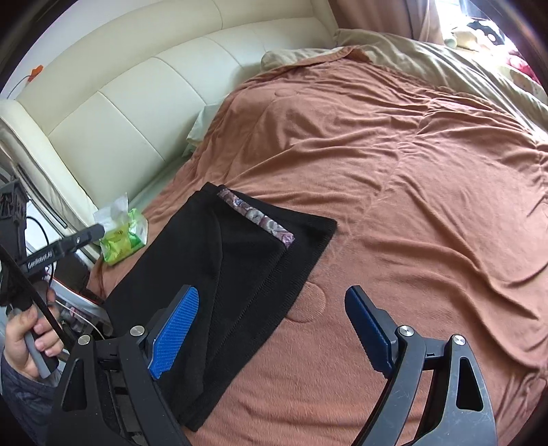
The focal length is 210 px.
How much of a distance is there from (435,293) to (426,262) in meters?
0.051

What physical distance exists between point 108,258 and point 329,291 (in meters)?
0.499

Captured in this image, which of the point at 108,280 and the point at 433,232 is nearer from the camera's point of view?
the point at 433,232

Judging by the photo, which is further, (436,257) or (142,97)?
(142,97)

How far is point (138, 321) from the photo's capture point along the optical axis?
0.299 m

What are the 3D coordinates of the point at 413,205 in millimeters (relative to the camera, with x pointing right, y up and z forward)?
(253, 47, 322)

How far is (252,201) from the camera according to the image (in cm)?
41.4

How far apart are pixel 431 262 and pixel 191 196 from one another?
0.483 meters

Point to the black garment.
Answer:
(219, 274)

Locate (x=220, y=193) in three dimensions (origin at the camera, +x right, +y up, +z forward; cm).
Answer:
(-10.7, 8.1, 43.8)

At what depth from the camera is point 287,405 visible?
0.197 meters

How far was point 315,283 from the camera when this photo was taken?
0.955ft

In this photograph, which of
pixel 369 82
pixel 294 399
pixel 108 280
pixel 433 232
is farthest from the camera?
pixel 369 82

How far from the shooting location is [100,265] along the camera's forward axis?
45.8 centimetres

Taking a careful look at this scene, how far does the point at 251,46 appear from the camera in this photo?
2.355 ft

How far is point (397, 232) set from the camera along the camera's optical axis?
0.301 meters

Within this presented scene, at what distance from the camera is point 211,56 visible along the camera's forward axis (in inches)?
24.30

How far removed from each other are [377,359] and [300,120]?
546 millimetres
